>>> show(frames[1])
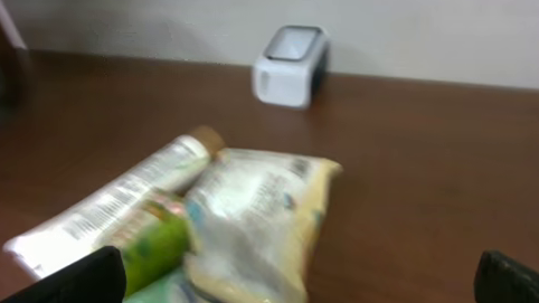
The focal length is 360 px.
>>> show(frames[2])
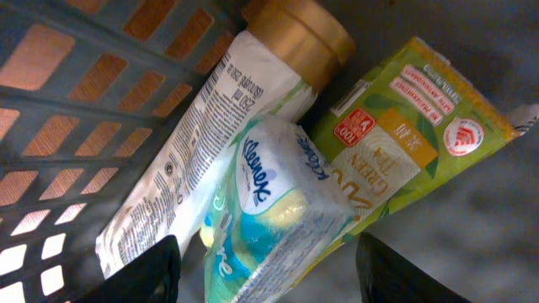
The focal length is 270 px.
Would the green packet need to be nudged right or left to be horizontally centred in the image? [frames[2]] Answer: left
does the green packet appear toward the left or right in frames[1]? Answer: left
